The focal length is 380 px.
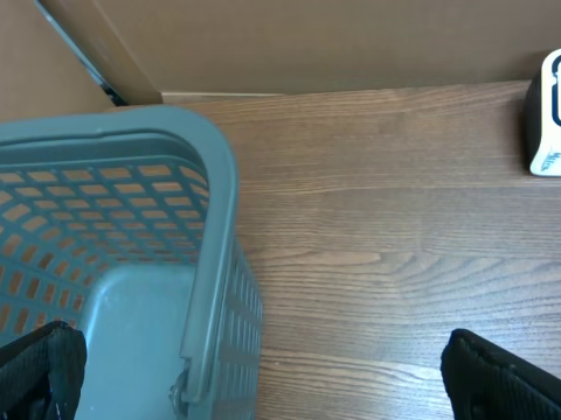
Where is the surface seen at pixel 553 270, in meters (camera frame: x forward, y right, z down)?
(0.423, 0.294, 0.065)

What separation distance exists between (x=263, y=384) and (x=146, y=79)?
21.99 inches

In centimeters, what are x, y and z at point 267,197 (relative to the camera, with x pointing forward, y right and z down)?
(52.9, -1.9, -1.7)

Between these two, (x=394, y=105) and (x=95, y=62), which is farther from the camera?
(x=95, y=62)

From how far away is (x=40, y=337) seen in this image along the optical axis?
0.08 meters

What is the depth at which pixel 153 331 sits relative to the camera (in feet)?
1.50

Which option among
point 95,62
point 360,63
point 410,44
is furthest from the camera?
point 95,62

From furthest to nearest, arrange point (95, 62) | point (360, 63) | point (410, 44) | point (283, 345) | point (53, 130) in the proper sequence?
point (95, 62) → point (360, 63) → point (410, 44) → point (283, 345) → point (53, 130)

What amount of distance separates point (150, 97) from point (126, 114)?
0.53 meters

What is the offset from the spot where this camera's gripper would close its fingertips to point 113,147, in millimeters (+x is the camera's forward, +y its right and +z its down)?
(168, -112, -78)

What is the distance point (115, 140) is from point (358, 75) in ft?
1.43

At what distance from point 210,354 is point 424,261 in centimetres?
34.0

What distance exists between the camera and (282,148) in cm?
55.9

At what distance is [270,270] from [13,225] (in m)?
0.29

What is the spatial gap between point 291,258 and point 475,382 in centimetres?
40.1

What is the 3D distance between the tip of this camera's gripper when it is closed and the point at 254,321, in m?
0.29

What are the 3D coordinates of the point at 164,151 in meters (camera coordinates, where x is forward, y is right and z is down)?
(0.260, -0.081, -0.041)

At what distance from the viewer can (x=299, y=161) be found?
1.783 ft

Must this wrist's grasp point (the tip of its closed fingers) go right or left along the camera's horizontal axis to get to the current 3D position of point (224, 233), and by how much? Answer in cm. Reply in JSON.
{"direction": "left", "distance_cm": 2.3}

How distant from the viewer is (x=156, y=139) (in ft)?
0.82

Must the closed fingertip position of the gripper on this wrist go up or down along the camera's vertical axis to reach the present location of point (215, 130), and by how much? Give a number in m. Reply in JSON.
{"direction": "up", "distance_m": 0.083}

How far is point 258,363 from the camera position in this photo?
422mm

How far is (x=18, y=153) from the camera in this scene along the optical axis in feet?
0.91

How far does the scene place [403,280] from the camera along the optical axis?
1.468 ft

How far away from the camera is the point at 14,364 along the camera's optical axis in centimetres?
7.0

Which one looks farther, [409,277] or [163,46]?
[163,46]

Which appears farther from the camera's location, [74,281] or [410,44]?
[410,44]
